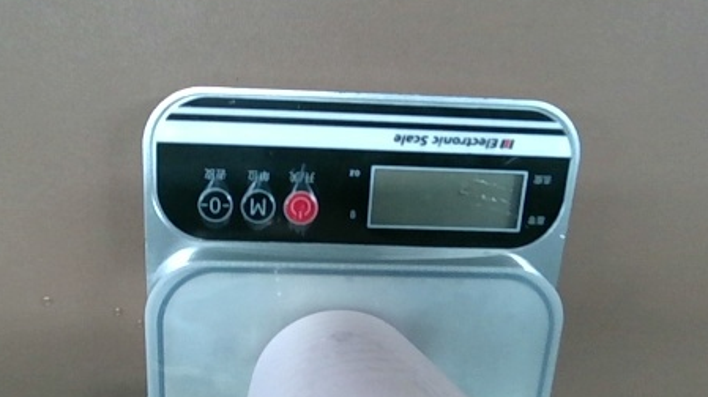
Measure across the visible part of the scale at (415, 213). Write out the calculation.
Real size ≈ 15.0 cm
Opposite edges: (149, 300), (558, 300)
Size in pixels = 558 − 149 = 409 px
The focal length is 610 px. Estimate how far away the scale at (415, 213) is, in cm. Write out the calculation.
Distance from the camera = focal length × real size ÷ size in pixels = 610 × 15.0 ÷ 409 = 22.4 cm
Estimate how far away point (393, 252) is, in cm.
21.8
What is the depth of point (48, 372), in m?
0.250
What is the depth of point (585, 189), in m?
0.235
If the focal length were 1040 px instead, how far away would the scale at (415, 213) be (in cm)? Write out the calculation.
Distance from the camera = focal length × real size ÷ size in pixels = 1040 × 15.0 ÷ 409 = 38.1 cm
